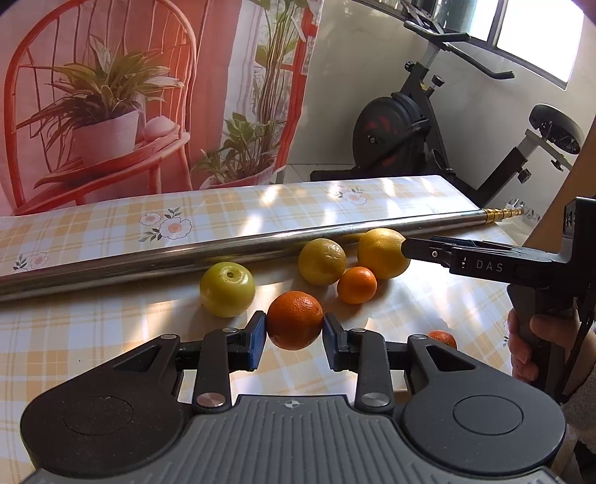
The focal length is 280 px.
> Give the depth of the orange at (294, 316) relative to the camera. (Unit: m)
0.134
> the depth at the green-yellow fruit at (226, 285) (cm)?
21.1
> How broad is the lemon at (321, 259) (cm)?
4.4
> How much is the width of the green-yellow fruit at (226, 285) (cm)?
4.5
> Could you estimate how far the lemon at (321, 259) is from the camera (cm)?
25.3
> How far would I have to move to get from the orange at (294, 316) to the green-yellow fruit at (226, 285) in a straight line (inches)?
3.7
